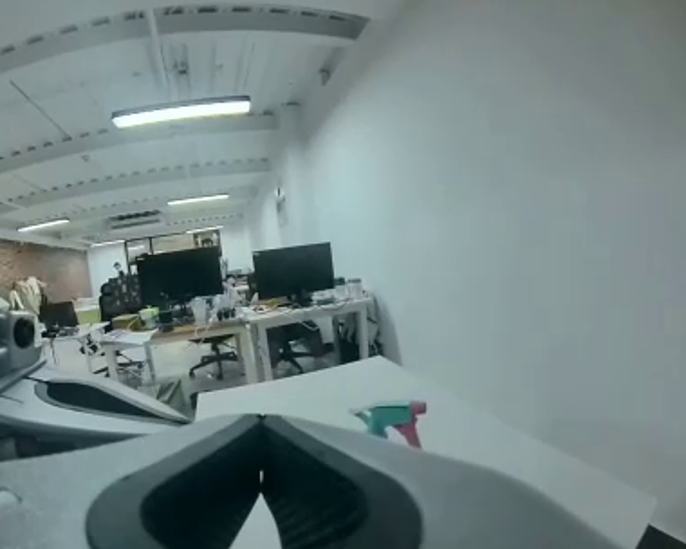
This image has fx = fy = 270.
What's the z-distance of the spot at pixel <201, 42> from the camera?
Approx. 1.51 meters.
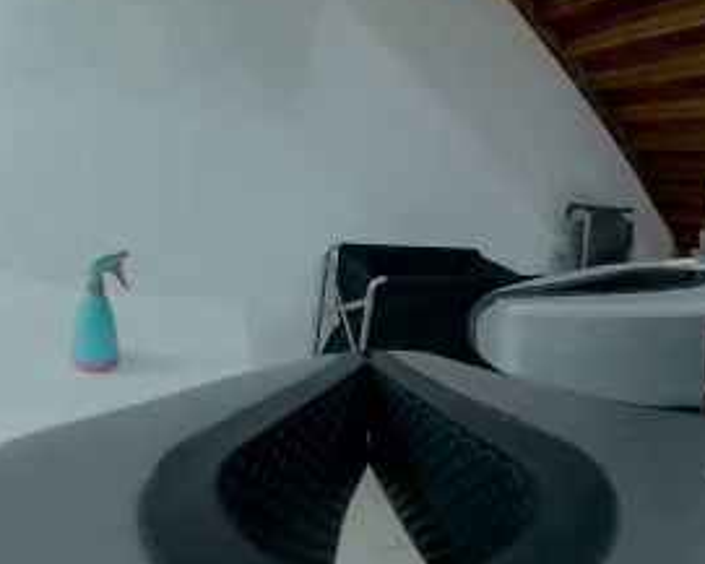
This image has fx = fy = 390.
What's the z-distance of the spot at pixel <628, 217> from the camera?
Approx. 2.17 meters.
